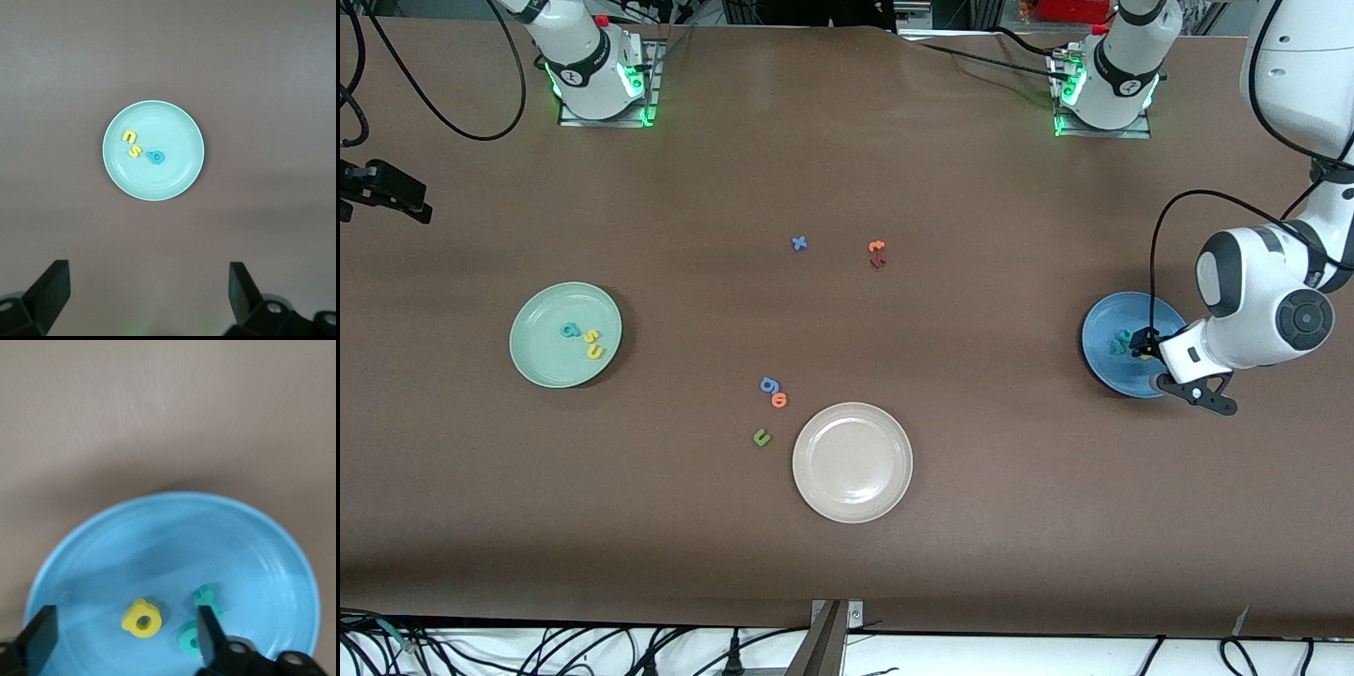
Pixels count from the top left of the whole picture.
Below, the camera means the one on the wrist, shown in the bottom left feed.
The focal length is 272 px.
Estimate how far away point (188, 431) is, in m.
0.176
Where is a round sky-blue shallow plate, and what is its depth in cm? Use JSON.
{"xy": [129, 544], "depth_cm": 18.5}
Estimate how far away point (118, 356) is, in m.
0.164
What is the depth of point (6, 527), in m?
0.183
